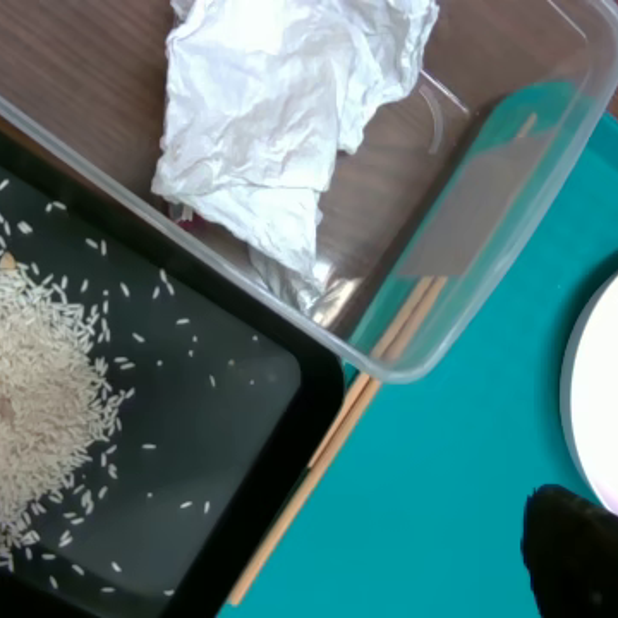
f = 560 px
Answer left or right: which side of the tissue near (287,67) is the hand on in the photo? Answer: Left
Keeping the gripper still, would the black tray near (234,436) need to go left to be in line with it? Answer yes or no. Answer: No
Which way in the image, up or down, should the robot move the tissue near (287,67) to put it at the black tray near (234,436)? Answer: Down
